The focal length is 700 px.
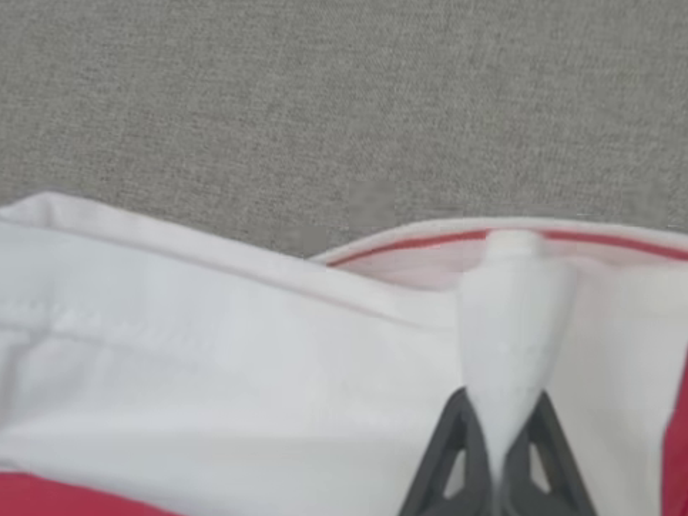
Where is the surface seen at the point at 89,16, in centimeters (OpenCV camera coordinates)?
(-8.7, -8.4, 27.0)

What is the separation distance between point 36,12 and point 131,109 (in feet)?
0.239

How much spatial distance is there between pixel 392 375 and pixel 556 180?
0.080 metres

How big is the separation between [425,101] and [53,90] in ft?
0.464

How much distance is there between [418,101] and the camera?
195 millimetres

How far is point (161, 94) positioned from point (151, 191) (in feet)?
0.109

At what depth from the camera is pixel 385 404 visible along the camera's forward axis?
11.6cm

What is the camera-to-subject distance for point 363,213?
19.4cm

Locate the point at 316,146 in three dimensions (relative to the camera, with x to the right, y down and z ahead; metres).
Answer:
(-0.007, -0.031, 0.206)

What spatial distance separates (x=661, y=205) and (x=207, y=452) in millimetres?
110

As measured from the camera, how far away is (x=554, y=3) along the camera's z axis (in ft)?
0.604

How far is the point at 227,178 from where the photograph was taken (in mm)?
219

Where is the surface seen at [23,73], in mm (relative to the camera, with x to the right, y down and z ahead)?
(-112, -65, 278)

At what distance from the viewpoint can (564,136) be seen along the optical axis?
0.563ft

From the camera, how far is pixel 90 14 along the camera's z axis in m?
0.270

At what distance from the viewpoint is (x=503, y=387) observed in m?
0.090

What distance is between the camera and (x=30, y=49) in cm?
28.0

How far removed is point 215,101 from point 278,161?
0.110 ft
